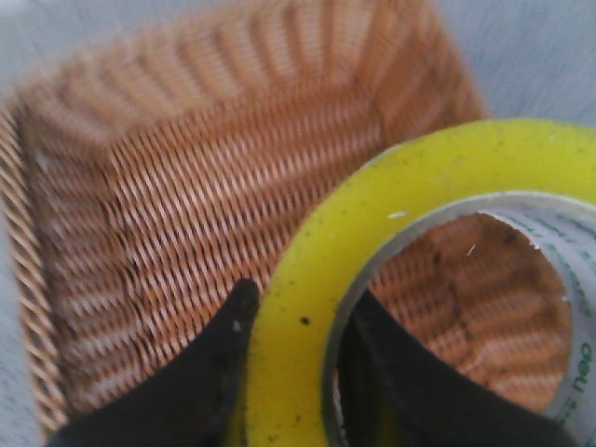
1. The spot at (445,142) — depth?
9.3 cm
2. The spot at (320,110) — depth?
28.6 cm
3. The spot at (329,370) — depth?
9.2 cm
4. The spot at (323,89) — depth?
28.9 cm
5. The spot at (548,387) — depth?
18.1 cm
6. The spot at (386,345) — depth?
8.4 cm
